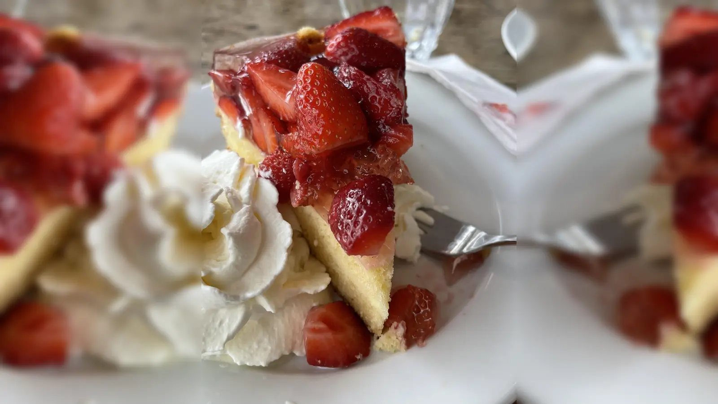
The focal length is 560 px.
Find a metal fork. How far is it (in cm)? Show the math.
Pixel: (457, 236)
Edge pixels: (419, 228), (515, 243)
Size in the image = √((515 - 419)² + (243 - 228)²) = 97 px
Physical size ≈ 4.1 cm
Distance from the camera = focal length × physical size / size in the image = 560 × 4.1 / 97 = 23.7 cm
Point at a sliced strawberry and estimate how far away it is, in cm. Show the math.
Pixel: (325, 113)
Edge pixels: (314, 63), (332, 149)
Size in the image = √((332 - 314)² + (149 - 63)²) = 88 px
Physical size ≈ 3.4 cm
Distance from the camera = focal length × physical size / size in the image = 560 × 3.4 / 88 = 21.6 cm
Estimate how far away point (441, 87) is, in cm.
30.2
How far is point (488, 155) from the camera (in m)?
0.274
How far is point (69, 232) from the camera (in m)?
0.089
